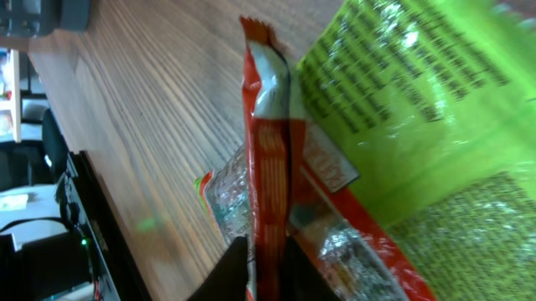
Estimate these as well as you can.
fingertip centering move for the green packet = Right by 46mm, up by 60mm
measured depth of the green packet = 81mm
